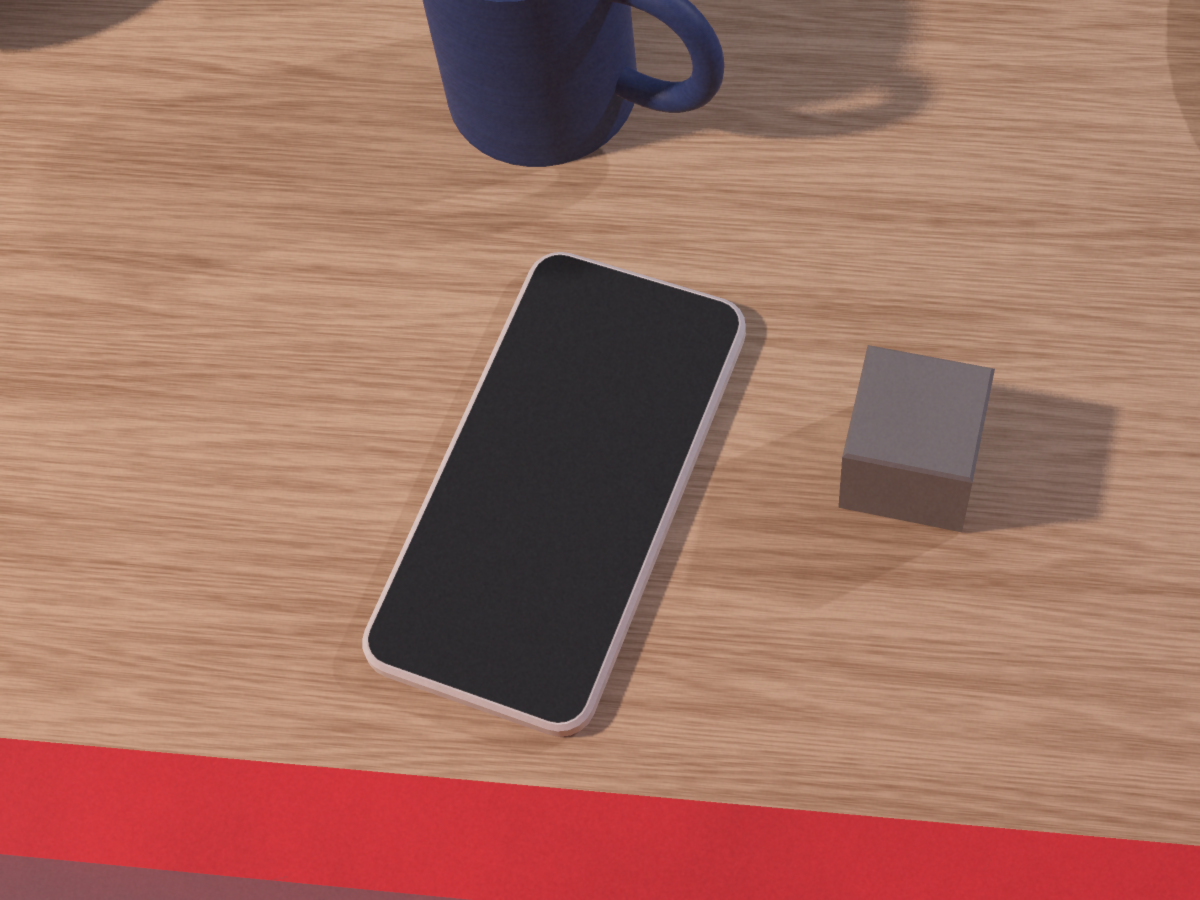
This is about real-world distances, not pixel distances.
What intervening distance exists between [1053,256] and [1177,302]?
0.134ft

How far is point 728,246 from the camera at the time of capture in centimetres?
66.3

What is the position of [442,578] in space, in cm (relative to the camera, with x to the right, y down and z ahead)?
(-4.7, 3.8, 61.1)

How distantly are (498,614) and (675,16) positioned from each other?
186mm

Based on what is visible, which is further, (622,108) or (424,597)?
(622,108)

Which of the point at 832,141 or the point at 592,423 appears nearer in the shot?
the point at 592,423

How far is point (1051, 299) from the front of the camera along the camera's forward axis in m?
0.645

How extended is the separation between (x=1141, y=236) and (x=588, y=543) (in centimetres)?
20.5

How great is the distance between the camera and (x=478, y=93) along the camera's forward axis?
2.137ft

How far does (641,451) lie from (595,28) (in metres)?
0.131

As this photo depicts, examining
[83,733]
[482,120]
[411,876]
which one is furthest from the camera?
[482,120]

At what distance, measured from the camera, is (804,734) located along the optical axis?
590mm

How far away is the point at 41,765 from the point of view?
0.351 metres

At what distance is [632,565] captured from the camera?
60.8 centimetres

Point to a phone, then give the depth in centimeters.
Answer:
[556, 494], 62.0 centimeters

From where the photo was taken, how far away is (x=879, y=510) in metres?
0.613

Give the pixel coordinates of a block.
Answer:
[914, 438]

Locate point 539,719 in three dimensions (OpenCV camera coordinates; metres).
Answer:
(-0.017, 0.078, 0.590)

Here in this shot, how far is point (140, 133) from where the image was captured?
27.54 inches
